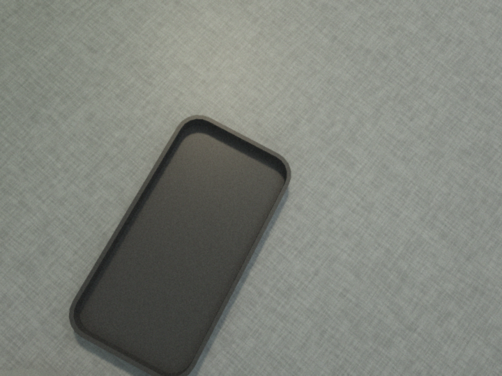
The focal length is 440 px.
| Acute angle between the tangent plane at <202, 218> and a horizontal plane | 0 deg |
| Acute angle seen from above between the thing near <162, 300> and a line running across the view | 62 deg |
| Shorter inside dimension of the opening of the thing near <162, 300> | 0.094 m |
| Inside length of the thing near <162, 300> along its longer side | 0.183 m |
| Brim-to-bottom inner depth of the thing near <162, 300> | 0.014 m |
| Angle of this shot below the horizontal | 77 deg |
